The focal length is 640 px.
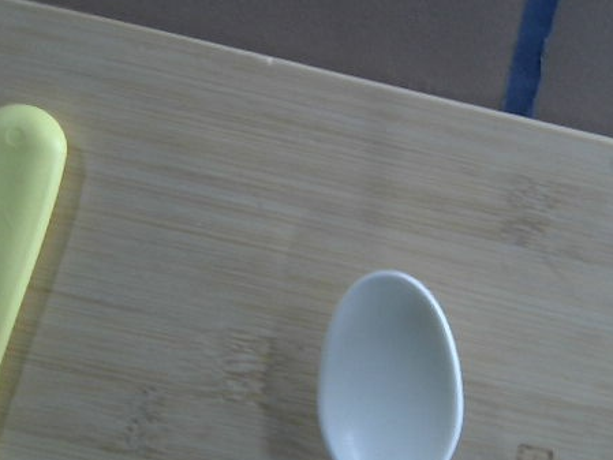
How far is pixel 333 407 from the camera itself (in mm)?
154

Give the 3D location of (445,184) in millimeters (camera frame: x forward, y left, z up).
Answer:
(168, -37, 12)

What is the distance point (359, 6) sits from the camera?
184 millimetres

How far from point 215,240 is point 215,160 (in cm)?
2.1

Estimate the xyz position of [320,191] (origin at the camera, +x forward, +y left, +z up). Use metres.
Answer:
(0.168, -0.004, 0.010)

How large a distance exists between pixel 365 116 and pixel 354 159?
0.012 meters

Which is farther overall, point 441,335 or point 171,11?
point 171,11

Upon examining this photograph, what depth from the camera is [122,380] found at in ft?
0.550

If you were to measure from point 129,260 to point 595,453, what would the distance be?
0.440 feet

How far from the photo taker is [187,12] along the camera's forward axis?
18.4cm

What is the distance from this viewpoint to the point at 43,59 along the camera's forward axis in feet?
0.559

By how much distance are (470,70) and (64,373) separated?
139 mm

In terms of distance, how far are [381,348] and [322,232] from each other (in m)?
0.034

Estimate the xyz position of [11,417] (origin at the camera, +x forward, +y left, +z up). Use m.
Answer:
(0.168, 0.076, -0.048)

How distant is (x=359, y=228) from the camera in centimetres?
16.8

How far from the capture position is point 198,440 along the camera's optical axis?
16.7cm

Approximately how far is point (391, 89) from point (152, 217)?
72 millimetres

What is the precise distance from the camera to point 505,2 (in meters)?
0.183

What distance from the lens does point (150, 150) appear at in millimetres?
169
